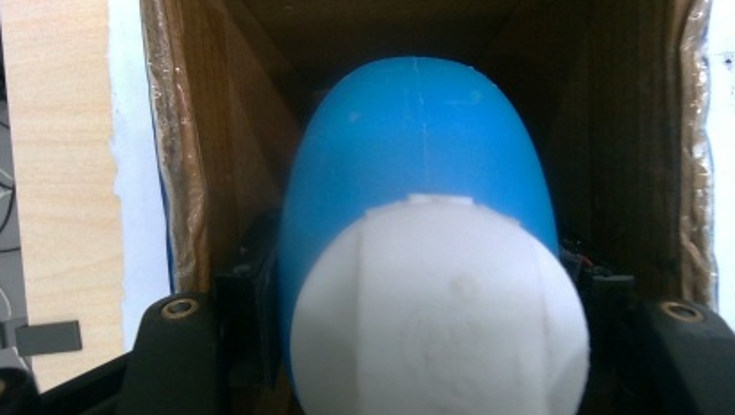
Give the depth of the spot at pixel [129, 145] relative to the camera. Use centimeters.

I'd say 24 centimeters.

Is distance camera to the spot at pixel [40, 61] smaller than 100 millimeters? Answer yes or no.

No

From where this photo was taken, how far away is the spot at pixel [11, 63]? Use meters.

Maybe 0.26 meters.

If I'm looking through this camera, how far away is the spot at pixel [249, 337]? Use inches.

3 inches from the camera.

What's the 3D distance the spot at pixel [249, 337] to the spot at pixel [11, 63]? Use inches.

12 inches or so.

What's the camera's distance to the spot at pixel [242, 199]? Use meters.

I'd estimate 0.09 meters.

